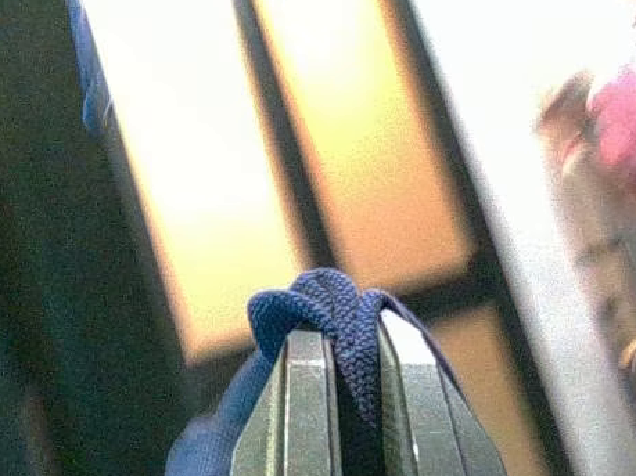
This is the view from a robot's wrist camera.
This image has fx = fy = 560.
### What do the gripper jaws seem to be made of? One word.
Metal

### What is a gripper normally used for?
Grasping and holding objects

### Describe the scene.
A gripper with two metallic jaws is at the bottom of the view, with blue woven material bunched between and around them. Behind it are bright, tilted white and orange-yellow panels divided by dark bars. The background is blurry, with a dark area on the left and a pink and brownish shape on the right.

### From the camera's point of view, is the navy cloth at pixel (344, 331) or point (419, 57) farther away?
Point (419, 57), I'd say.

